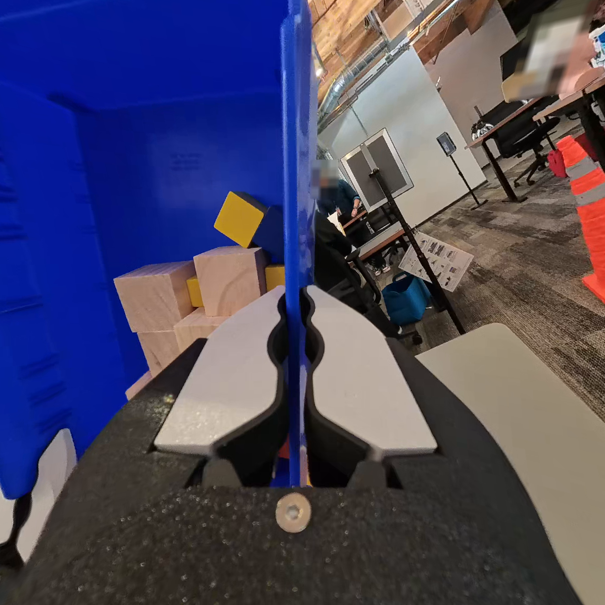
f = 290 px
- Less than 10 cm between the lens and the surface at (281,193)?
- No.
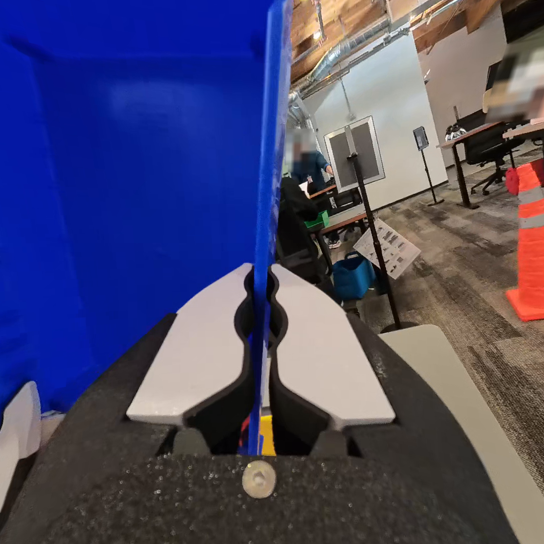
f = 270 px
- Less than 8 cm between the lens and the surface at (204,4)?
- No.
